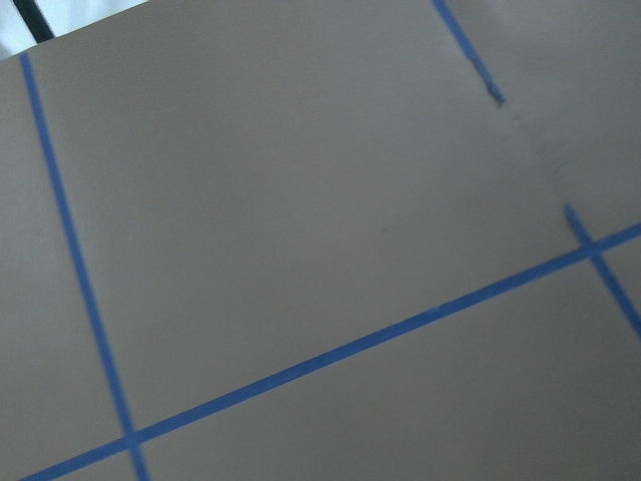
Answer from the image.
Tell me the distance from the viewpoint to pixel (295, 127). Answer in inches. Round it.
16 in
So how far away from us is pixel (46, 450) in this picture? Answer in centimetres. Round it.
37 cm
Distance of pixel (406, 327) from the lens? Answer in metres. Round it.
0.37 m
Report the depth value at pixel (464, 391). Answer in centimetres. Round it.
35 cm
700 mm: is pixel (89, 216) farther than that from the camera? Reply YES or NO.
NO
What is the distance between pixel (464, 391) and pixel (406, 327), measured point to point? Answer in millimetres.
63 mm
